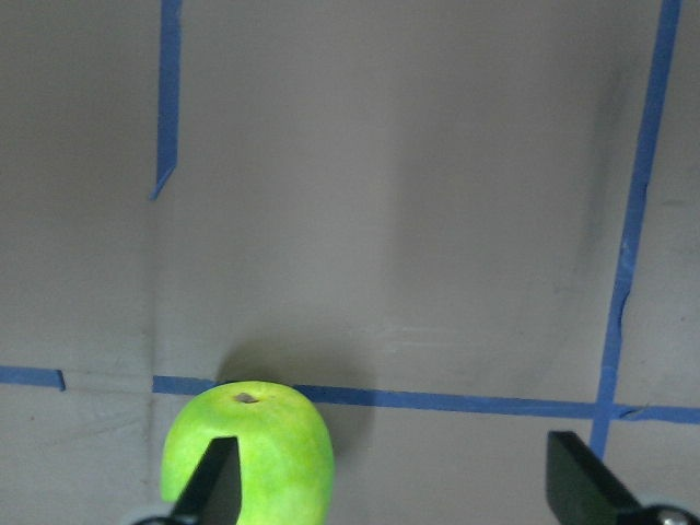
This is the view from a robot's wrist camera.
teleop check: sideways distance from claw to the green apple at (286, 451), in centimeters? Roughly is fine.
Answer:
left: 4
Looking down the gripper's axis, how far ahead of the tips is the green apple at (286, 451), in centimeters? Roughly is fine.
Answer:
6
